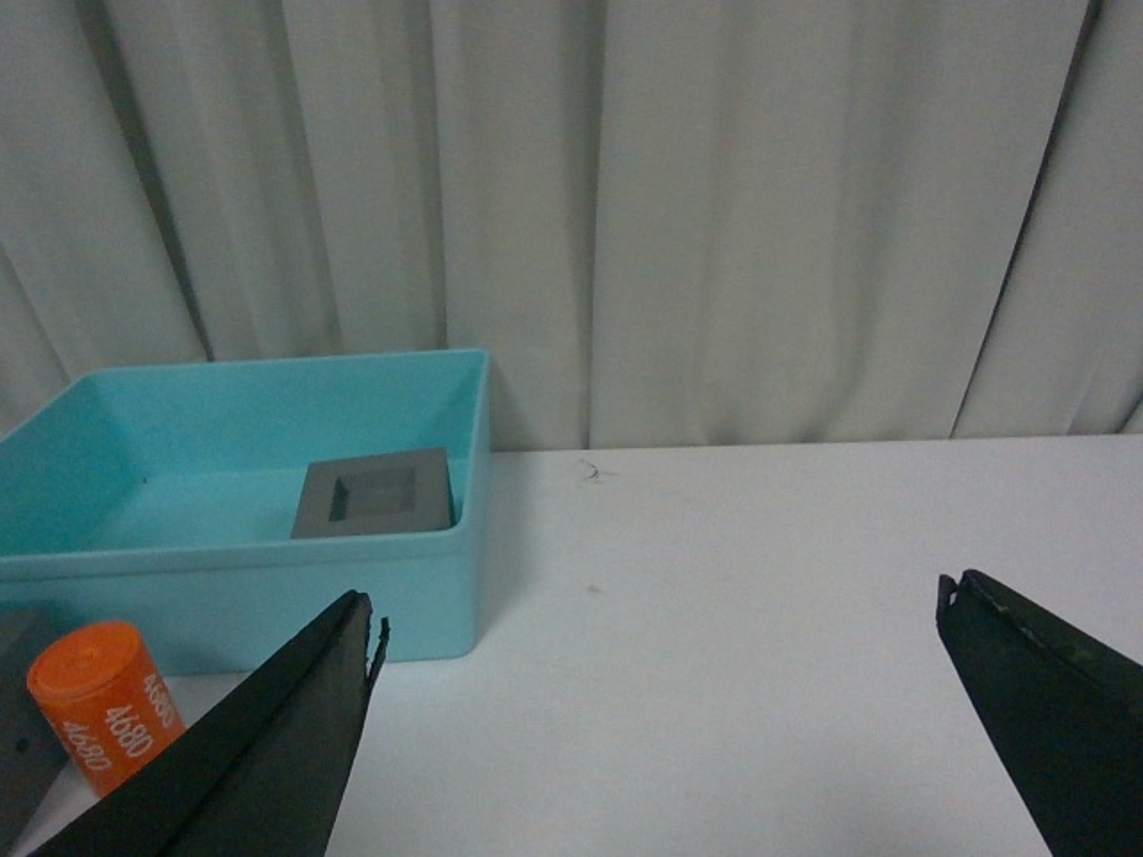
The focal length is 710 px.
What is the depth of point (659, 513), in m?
0.55
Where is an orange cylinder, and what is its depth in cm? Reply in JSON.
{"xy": [97, 686], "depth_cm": 31.5}
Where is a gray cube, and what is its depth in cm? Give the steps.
Position in the image: (395, 491)
Edges: (300, 497), (448, 488)
Span in pixels = sqrt((448 - 300)^2 + (497 - 488)^2) = 148 px
Actual span: about 9.0 cm
Depth = focal length * actual span / span in pixels = 710 * 9.0 / 148 = 43.2 cm
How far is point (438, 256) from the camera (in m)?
0.54
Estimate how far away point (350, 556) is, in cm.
37.1
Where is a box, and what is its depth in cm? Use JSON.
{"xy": [152, 482], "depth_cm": 59.2}
